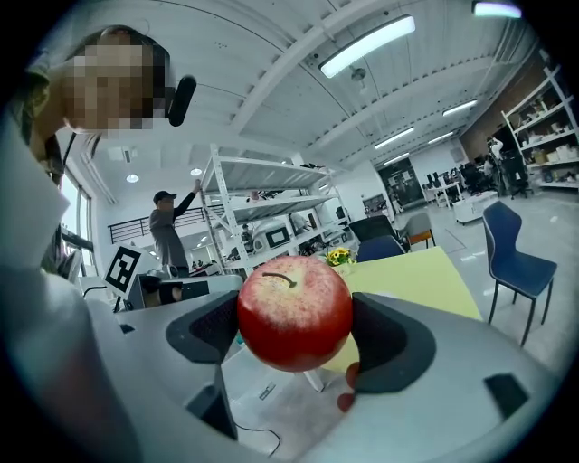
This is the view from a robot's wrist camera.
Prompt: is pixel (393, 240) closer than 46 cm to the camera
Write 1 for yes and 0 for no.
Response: 0

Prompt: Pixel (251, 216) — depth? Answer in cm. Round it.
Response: 151 cm.

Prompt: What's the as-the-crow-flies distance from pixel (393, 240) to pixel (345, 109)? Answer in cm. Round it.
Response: 257 cm.

